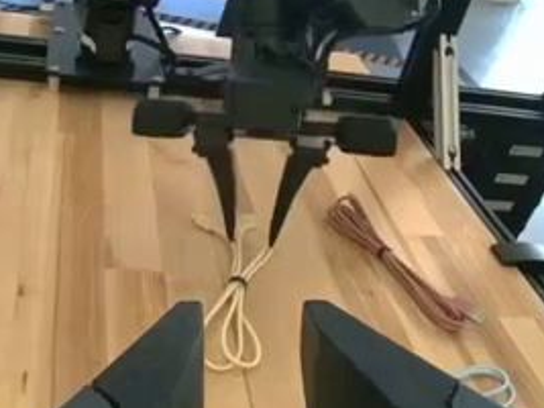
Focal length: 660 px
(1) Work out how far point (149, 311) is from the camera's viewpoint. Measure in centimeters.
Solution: 45.0 cm
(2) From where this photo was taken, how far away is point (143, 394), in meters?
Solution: 0.071 m
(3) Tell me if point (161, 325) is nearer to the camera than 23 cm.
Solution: yes
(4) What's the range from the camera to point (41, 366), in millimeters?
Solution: 389 mm
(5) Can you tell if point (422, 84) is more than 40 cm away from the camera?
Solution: yes
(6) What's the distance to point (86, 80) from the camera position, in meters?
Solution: 0.683 m
